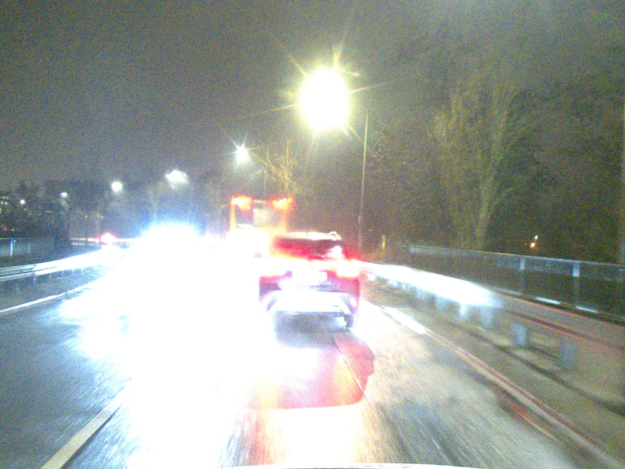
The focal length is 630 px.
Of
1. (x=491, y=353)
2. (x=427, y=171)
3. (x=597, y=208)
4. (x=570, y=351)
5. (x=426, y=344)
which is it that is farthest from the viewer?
(x=427, y=171)

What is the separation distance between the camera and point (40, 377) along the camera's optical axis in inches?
264

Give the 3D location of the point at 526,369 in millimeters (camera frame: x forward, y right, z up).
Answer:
(6867, 2351, -1407)

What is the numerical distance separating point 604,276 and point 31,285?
43.4 ft

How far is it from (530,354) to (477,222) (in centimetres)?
1290

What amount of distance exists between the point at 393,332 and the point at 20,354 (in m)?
5.25

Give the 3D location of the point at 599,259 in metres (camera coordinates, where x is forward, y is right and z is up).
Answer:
(13.72, 6.31, -0.52)

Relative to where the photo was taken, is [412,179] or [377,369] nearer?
[377,369]

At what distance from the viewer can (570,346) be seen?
6.87 m

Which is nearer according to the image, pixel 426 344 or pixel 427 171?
pixel 426 344

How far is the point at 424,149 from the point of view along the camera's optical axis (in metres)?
24.9

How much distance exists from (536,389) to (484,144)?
14.9 m

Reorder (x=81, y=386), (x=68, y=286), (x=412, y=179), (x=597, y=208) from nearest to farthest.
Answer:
1. (x=81, y=386)
2. (x=68, y=286)
3. (x=597, y=208)
4. (x=412, y=179)

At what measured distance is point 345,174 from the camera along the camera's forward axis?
52405mm

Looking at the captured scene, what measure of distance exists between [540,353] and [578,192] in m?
13.2

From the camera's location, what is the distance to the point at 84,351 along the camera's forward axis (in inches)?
327

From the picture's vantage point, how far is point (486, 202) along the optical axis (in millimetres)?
20285

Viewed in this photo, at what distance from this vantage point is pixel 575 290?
1251 centimetres

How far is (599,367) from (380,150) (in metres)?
18.9

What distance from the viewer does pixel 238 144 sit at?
3980 cm

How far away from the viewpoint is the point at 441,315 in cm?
1132

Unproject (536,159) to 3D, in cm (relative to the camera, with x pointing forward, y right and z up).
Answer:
(4697, 1682, 539)

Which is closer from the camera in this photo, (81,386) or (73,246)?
(81,386)
